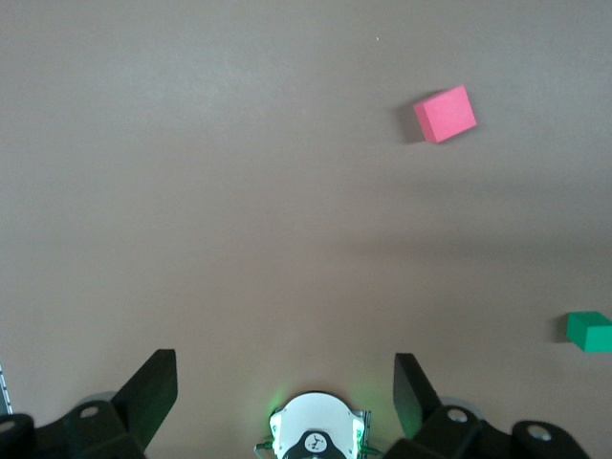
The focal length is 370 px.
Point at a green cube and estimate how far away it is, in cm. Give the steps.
Location: (589, 327)
Edge pixels: (589, 312), (589, 351)
Apparent span = 351 - 312 = 39 px
Actual span: about 6.8 cm
Distance from the camera = focal length * actual span / apparent span = 370 * 6.8 / 39 = 64.5 cm
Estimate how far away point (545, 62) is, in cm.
54.6
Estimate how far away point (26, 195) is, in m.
0.64
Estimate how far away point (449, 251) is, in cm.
63.6
